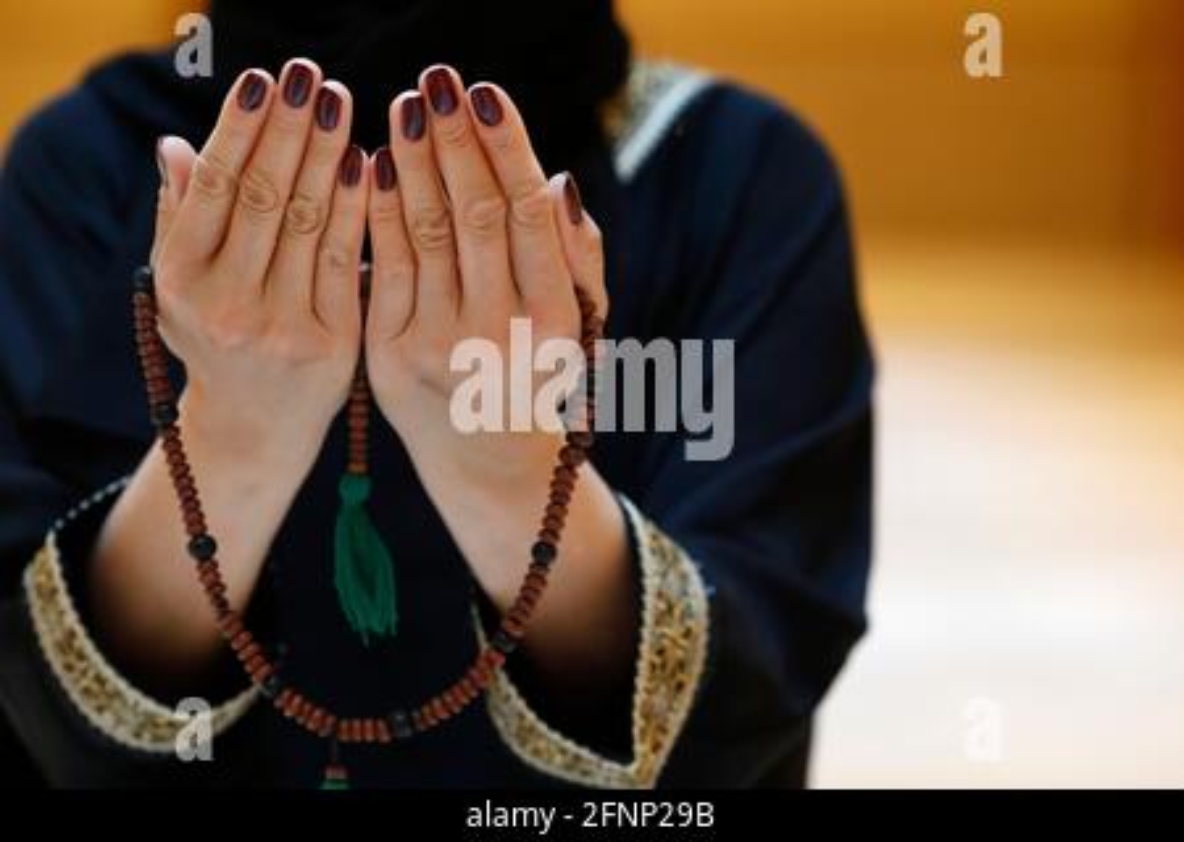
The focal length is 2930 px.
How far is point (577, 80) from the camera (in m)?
1.398
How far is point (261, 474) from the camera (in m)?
1.180
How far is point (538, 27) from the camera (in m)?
1.369
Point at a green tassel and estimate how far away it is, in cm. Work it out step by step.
Pixel: (364, 564)
Opposite edges: (348, 474), (374, 635)
Size in pixels = √((374 − 348)² + (635 − 474)²) = 163 px
Physical size ≈ 6.8 cm
Depth = focal length × physical size / size in pixels = 2930 × 6.8 / 163 = 122.2 cm
